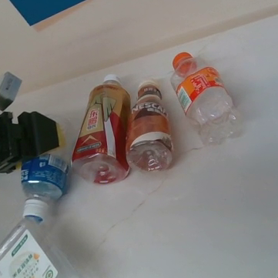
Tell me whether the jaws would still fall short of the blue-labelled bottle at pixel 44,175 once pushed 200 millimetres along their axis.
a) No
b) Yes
b)
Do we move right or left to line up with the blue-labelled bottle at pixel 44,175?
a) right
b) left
b)
